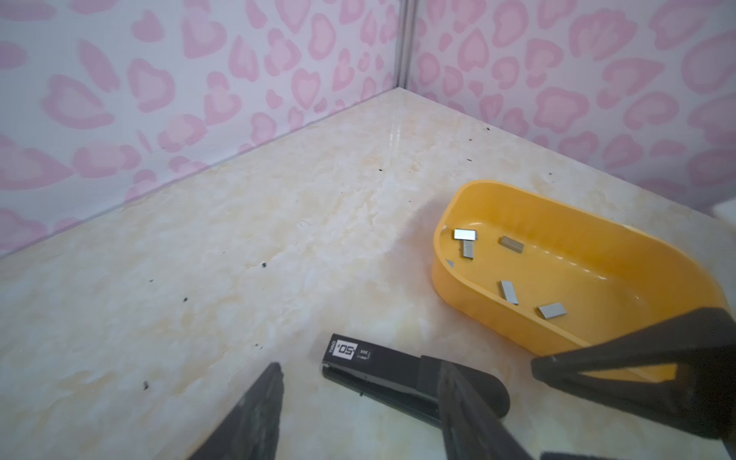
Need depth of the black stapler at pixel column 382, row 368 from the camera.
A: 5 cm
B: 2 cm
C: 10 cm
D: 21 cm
D
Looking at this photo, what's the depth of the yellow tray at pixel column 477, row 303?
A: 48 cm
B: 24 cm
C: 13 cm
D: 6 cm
B
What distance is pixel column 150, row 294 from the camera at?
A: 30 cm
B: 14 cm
A
